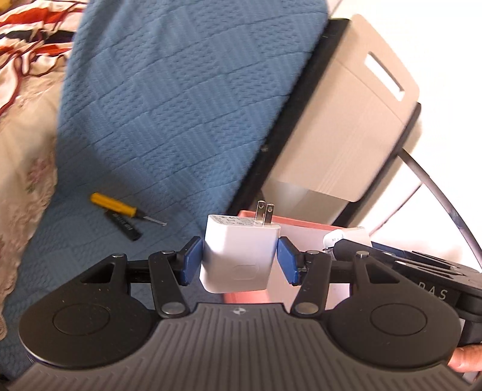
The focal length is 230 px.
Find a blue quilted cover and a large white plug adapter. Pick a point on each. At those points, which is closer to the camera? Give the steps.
Blue quilted cover: pixel (176, 91), depth ≈ 31.9 cm
Large white plug adapter: pixel (240, 246), depth ≈ 12.9 cm
Depths: 12.9 < 31.9
Answer: large white plug adapter
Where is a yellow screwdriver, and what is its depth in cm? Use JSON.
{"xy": [98, 198], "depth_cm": 38.6}
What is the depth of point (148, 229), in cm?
42.5
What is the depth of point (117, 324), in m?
0.05
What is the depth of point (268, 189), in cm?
43.3
